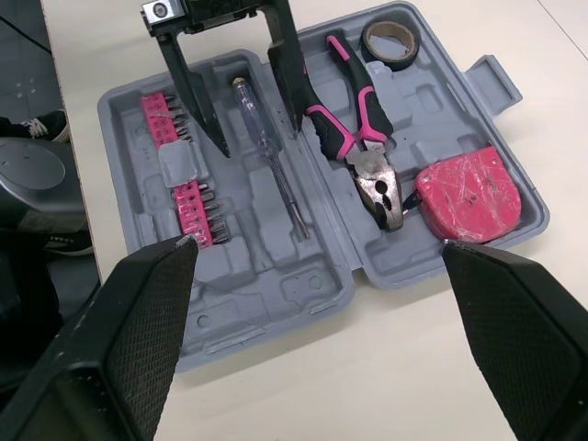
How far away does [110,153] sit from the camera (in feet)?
0.762

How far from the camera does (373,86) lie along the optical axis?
0.798ft

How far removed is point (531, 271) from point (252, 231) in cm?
16.8

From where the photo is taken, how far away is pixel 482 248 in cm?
9.0

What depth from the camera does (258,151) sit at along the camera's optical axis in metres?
0.239

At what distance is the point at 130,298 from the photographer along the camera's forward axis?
6.3 centimetres

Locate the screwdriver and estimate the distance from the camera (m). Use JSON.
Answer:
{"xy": [260, 131], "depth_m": 0.240}

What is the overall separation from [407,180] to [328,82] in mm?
94

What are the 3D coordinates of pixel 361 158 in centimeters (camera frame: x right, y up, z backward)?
(4.2, 4.1, -22.8)

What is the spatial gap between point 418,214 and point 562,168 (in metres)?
0.109

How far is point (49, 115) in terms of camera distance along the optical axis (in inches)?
39.85

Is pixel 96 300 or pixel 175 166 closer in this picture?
pixel 96 300

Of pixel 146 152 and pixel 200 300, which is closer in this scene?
pixel 200 300

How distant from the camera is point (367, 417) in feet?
0.648

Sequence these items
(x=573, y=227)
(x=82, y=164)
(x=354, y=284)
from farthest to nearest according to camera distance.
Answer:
(x=82, y=164) → (x=573, y=227) → (x=354, y=284)

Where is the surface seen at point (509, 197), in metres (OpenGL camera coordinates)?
(0.128, 0.015, -0.212)

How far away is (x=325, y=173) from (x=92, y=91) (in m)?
0.197

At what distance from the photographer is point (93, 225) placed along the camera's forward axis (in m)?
0.240
